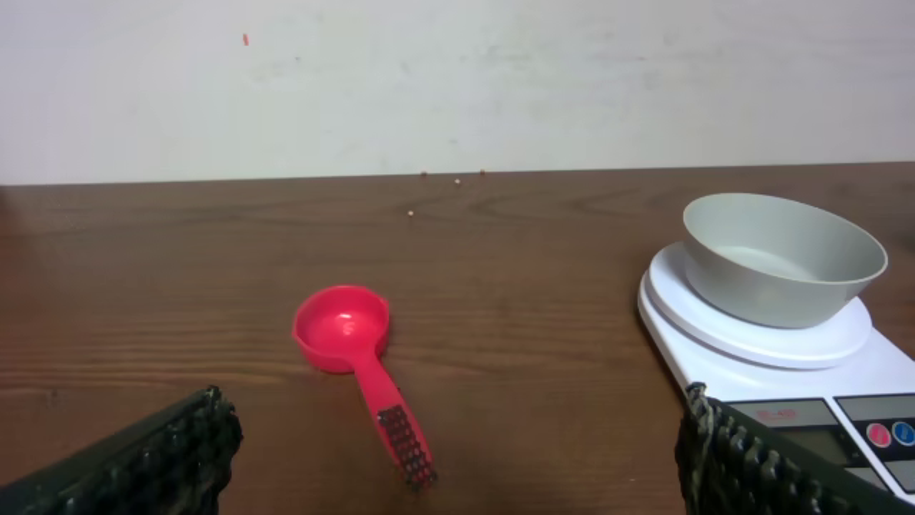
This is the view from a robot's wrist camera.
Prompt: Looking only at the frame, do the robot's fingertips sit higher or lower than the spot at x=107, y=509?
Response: The robot's fingertips are higher in the frame.

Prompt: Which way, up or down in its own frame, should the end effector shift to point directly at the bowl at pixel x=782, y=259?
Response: To aim directly at the bowl at pixel x=782, y=259, the end effector must shift, in its own frame, down.

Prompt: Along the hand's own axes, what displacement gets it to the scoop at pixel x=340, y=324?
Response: Shift 8.9 cm to the left, 12.3 cm down and 21.6 cm forward.

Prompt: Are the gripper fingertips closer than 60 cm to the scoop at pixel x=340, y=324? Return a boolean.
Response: true

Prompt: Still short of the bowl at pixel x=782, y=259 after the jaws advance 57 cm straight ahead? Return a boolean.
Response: false

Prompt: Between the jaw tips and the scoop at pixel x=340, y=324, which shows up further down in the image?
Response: The jaw tips are further down in the image.

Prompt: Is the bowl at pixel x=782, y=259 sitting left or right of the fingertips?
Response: Right, judging by the image.

